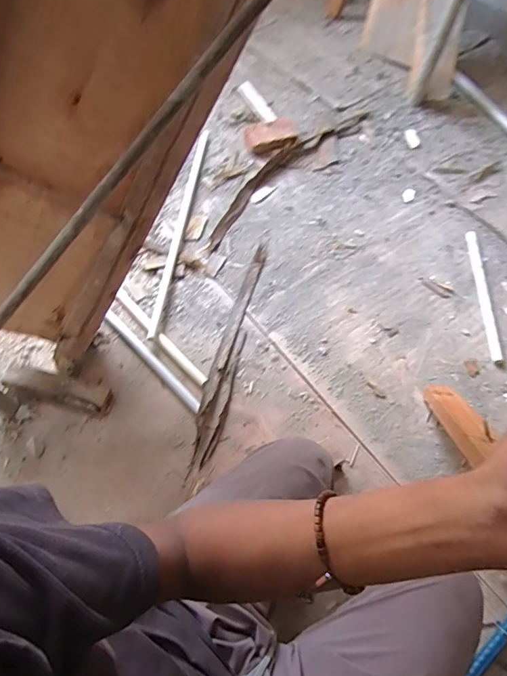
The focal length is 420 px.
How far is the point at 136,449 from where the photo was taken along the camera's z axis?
2.838 ft

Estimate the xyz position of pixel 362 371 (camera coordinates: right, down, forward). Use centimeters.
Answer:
(25.2, 8.1, 100.0)

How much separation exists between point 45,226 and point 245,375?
50.8 centimetres

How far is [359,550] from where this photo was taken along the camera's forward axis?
268 millimetres

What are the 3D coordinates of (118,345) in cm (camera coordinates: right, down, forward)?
(-32.5, 1.9, 99.4)

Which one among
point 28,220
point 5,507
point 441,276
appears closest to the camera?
point 5,507

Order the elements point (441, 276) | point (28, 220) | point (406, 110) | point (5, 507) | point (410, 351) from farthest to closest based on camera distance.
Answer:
point (406, 110), point (441, 276), point (410, 351), point (28, 220), point (5, 507)

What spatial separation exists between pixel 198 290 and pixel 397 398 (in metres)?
0.546

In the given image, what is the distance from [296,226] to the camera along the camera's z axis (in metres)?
1.231

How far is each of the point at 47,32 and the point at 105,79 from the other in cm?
8.9

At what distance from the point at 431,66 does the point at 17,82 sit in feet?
4.229

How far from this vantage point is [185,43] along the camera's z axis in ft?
2.215

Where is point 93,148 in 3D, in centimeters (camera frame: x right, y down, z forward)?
(-27.4, -32.0, 72.9)

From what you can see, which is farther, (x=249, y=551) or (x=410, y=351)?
(x=410, y=351)

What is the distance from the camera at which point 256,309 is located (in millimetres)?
1073

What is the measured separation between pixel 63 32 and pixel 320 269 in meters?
0.745

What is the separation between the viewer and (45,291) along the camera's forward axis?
2.774ft

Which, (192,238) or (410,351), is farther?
(192,238)

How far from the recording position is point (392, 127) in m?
1.465

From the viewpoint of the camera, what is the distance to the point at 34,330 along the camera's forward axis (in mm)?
889

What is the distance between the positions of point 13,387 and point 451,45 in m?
1.567

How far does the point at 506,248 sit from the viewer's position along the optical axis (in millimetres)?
1232

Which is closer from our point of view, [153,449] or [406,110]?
[153,449]
